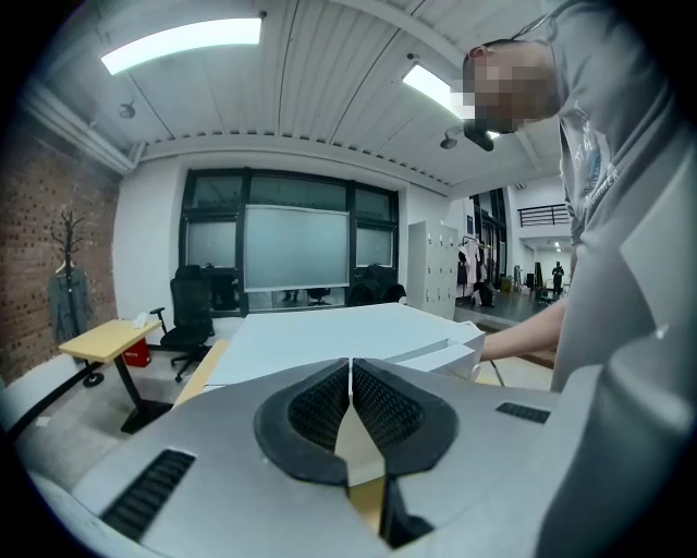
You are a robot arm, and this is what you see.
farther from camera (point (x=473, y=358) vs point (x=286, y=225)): Point (x=286, y=225).
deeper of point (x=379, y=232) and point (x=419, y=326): Point (x=379, y=232).
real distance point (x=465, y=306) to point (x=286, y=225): 12 feet.
